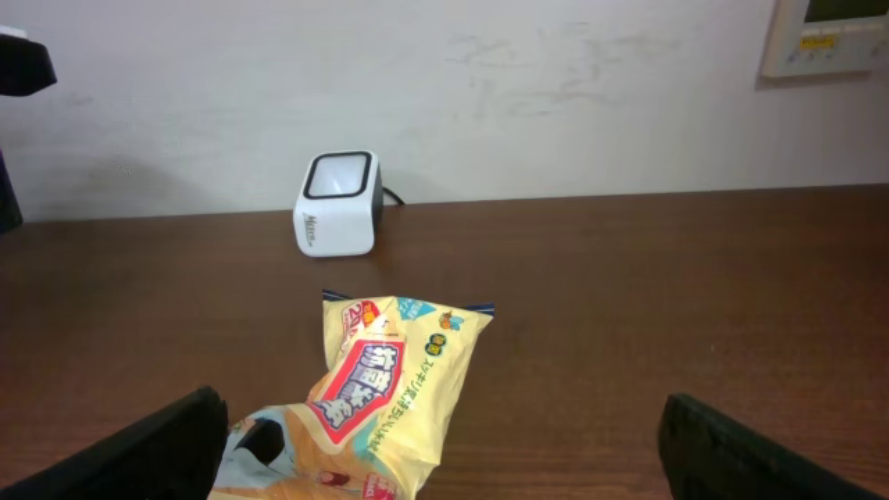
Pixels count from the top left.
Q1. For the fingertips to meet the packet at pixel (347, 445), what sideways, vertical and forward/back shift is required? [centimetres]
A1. 5.2 to the left, then 13.3 down, then 11.0 forward

